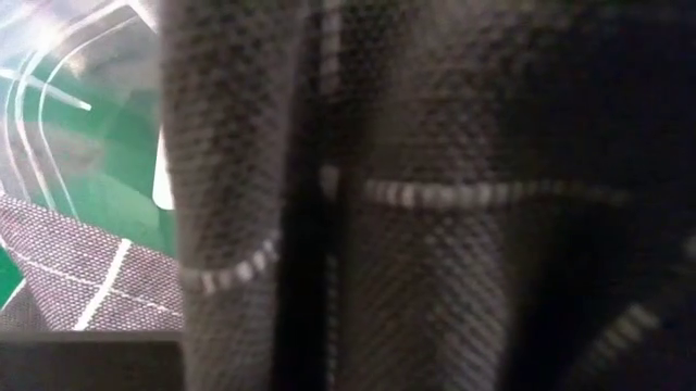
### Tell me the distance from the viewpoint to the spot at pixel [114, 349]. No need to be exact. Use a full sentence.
The distance from the camera to the spot at pixel [114, 349] is 35 mm.

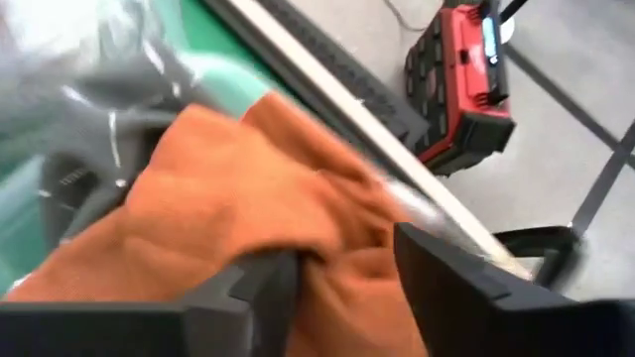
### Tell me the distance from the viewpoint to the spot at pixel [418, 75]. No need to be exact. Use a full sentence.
The distance from the camera to the spot at pixel [418, 75] is 1170 mm.

